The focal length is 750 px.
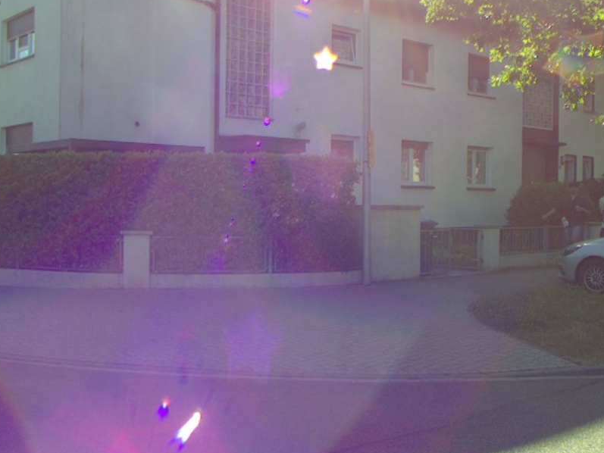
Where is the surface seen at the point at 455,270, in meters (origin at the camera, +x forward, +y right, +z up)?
(14.79, 2.91, -0.81)

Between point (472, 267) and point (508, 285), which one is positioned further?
point (472, 267)

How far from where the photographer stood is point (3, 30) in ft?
63.4

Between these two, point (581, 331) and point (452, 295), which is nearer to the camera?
point (581, 331)

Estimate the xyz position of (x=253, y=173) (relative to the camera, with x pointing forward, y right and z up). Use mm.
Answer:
(11909, -782, 825)

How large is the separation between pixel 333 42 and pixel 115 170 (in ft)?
30.6

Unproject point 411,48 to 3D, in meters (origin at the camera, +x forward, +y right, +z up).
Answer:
(21.73, 3.11, 4.90)

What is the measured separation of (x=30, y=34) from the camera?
1831 centimetres

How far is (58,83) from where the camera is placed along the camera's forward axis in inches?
661

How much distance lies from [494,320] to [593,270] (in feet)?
14.8

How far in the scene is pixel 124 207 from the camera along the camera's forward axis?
11607mm

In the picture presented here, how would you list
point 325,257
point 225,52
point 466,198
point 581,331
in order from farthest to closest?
point 466,198
point 225,52
point 325,257
point 581,331

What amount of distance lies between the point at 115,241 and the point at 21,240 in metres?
1.73

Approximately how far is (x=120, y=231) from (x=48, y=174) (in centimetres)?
146

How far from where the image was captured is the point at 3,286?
11526 millimetres

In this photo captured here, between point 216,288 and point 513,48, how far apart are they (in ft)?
17.3

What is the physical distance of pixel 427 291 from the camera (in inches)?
467

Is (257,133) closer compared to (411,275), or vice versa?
(411,275)

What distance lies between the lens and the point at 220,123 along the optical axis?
16.8m

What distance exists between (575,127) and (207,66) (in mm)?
16366

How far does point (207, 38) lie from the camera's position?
16.8 m

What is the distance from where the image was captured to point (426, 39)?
2217 cm

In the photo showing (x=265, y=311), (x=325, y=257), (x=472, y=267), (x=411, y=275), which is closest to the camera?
(x=265, y=311)
